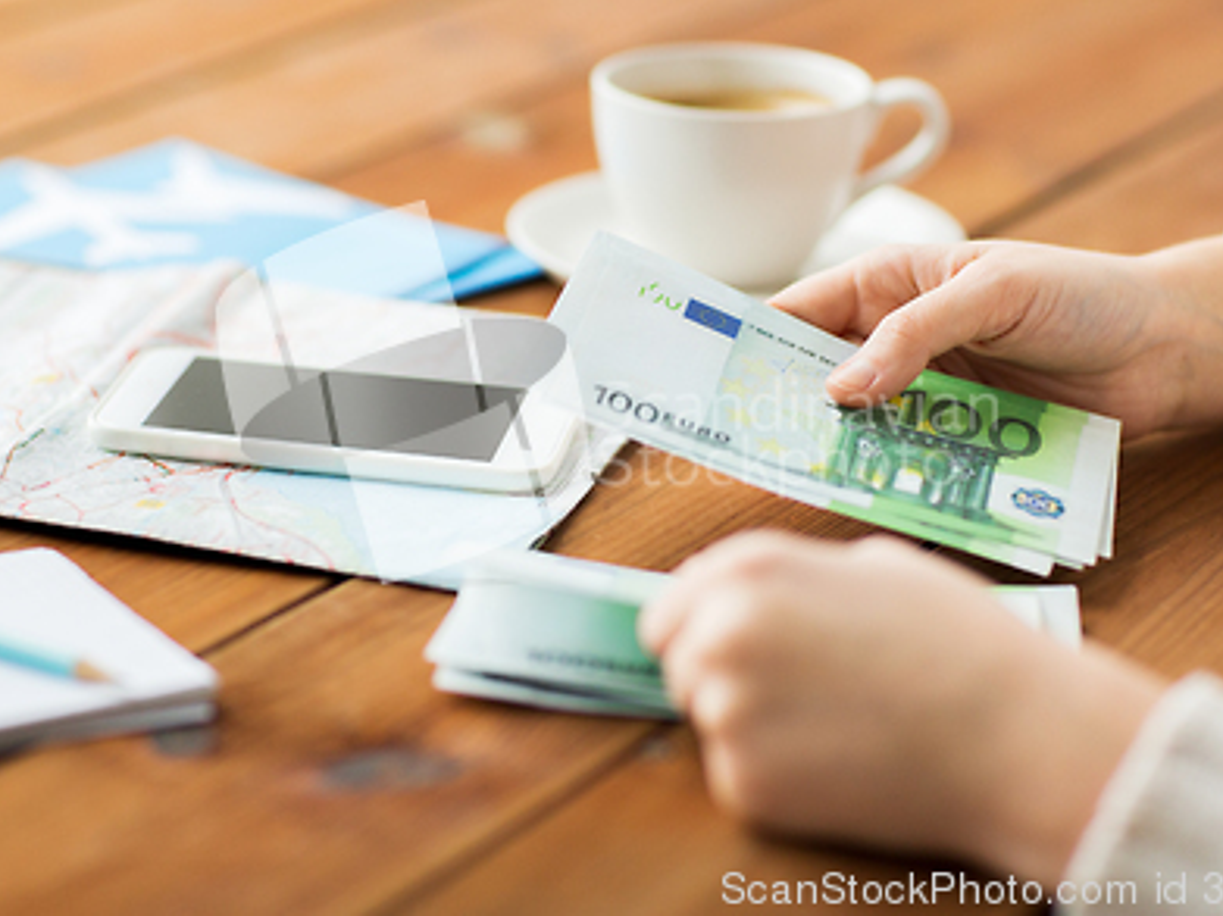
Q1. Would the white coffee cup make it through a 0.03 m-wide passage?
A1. no

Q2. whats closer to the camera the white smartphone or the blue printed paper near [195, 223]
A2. the white smartphone

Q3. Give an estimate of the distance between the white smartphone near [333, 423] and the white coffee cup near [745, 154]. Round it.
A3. approximately 0.16 m

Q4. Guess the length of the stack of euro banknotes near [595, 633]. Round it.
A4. approximately 0.15 m

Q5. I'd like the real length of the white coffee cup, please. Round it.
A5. approximately 0.10 m

